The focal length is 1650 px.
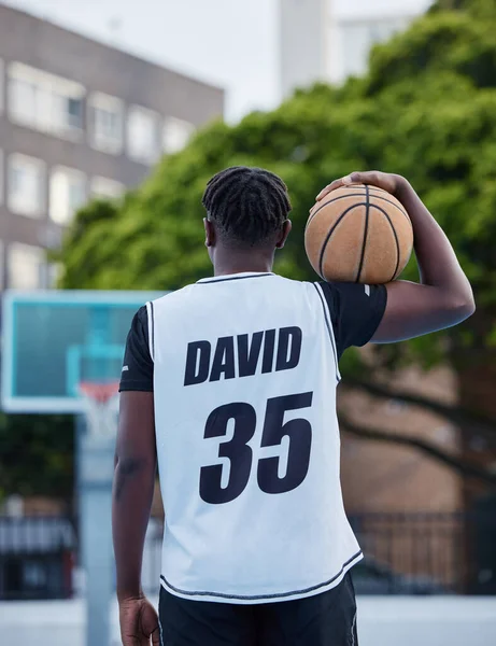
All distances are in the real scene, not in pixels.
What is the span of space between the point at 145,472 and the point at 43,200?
50.3 m

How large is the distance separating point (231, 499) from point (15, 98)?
4952cm

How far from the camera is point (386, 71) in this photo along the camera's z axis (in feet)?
87.8

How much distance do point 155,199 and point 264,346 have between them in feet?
76.4

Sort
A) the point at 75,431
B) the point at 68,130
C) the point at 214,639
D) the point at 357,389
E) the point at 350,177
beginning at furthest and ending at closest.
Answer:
the point at 68,130 → the point at 75,431 → the point at 357,389 → the point at 350,177 → the point at 214,639

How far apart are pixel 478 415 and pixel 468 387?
7.84m

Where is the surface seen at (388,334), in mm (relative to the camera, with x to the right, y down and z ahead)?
(329, 26, 3858)

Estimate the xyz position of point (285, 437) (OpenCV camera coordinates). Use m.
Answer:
(0.08, 0.25, 3.57)

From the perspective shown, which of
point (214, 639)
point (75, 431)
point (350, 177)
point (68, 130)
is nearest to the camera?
point (214, 639)

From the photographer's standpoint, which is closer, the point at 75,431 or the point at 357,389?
the point at 357,389

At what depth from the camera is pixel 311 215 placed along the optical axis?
4.27 metres

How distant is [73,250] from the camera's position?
3440 centimetres

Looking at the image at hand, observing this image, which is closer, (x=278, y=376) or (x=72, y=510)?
(x=278, y=376)

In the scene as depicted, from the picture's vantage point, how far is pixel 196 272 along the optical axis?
23.3 metres

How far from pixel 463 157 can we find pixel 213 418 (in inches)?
758

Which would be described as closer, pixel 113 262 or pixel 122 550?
pixel 122 550

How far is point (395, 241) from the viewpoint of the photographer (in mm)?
4058

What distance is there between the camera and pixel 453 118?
22.5 metres

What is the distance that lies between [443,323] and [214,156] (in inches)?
868

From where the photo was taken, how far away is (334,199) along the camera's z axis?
416cm

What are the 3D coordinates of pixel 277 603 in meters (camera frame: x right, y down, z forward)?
(0.06, 0.60, 3.52)

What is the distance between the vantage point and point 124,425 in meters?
3.73

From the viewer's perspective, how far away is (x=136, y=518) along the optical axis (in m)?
3.73
